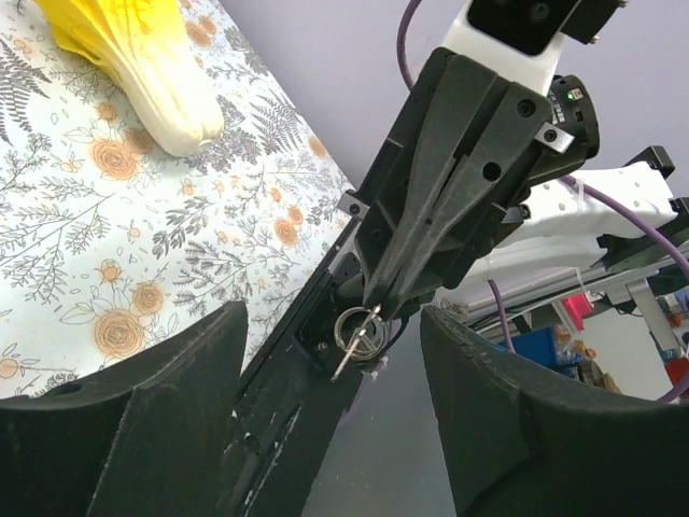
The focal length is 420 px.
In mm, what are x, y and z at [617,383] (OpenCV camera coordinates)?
(1555, 671, 2307)

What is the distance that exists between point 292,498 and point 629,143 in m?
0.660

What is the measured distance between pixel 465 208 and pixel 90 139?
14.53 inches

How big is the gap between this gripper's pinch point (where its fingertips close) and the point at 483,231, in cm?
10.4

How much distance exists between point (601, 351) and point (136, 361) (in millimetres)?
2876

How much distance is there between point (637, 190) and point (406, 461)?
0.418 meters

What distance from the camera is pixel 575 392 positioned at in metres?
0.072

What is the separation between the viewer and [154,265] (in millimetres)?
391

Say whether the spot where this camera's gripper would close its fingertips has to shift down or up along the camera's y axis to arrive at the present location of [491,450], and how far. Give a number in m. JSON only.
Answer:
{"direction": "down", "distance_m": 0.018}

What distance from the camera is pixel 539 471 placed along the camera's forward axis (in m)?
0.063

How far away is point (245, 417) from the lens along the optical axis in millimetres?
403

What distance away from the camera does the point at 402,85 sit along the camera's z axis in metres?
0.672

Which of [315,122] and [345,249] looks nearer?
[345,249]

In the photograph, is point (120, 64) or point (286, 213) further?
point (286, 213)

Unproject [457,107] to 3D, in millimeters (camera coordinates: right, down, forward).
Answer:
(53, -68, 185)

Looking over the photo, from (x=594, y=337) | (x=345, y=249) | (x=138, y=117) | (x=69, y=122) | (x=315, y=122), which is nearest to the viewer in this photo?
(x=69, y=122)

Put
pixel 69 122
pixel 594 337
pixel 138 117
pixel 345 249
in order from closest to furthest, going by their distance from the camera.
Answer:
1. pixel 69 122
2. pixel 138 117
3. pixel 345 249
4. pixel 594 337

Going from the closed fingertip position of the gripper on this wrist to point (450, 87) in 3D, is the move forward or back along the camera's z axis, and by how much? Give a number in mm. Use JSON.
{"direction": "forward", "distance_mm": 37}

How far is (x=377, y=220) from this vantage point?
21.8cm

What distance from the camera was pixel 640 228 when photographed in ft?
1.276

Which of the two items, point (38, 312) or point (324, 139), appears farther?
point (324, 139)

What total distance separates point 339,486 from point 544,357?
2.409 meters

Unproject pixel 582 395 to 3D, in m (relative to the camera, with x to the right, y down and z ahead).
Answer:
(0.042, 0.022, 0.070)

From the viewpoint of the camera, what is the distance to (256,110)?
2.021 feet

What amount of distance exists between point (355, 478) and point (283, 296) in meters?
0.224

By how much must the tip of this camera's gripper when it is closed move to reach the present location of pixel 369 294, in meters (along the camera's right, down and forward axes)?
(0.014, -0.006, 0.005)

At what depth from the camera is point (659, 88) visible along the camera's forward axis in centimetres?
57.3
